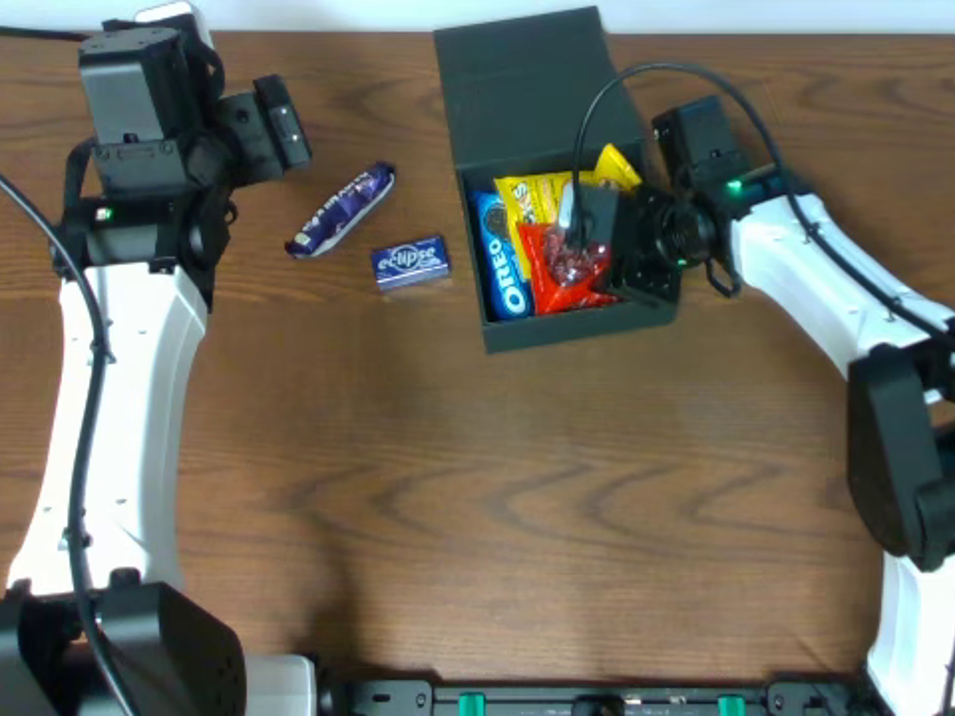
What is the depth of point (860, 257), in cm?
57.9
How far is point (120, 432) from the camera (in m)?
0.444
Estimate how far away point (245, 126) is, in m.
0.654
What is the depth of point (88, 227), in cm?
50.3
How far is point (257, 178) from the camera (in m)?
0.676
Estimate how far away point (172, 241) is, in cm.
49.8
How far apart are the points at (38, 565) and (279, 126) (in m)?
0.379
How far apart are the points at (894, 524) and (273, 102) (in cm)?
51.8
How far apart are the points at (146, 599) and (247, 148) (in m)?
0.373
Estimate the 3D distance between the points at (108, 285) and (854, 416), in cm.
41.7
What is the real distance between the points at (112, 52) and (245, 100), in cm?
13.1
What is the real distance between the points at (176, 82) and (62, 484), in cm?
25.0
